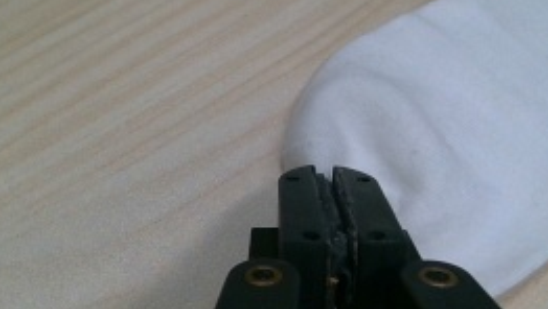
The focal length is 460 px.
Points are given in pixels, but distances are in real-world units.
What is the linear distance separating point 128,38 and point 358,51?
0.227 ft

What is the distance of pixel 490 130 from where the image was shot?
132mm

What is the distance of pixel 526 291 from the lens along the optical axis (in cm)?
11.1

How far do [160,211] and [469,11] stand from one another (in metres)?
0.121

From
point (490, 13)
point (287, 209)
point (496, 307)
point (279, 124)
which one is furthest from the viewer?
point (490, 13)

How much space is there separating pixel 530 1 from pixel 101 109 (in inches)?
5.87

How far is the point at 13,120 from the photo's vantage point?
12.4 cm

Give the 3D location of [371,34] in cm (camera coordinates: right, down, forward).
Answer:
(3.1, -3.8, 14.6)

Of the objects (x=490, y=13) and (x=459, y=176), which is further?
(x=490, y=13)

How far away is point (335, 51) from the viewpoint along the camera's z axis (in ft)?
0.475

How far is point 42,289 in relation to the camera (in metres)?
0.103

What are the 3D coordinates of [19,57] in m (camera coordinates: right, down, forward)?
(-0.073, -0.028, 0.134)

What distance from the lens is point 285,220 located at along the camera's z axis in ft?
0.259

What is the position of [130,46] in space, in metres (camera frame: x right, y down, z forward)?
(-0.043, -0.032, 0.139)

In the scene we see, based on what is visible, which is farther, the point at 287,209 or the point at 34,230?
the point at 34,230

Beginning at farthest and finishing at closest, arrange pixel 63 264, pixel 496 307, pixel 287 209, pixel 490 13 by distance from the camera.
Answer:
pixel 490 13 → pixel 63 264 → pixel 287 209 → pixel 496 307

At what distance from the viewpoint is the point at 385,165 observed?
0.343 ft

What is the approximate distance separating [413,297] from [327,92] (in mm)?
68

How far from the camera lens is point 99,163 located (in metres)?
0.119

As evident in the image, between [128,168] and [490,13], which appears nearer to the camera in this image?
[128,168]

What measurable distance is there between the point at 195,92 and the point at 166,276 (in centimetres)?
5.4

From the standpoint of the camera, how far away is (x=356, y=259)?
0.073 metres
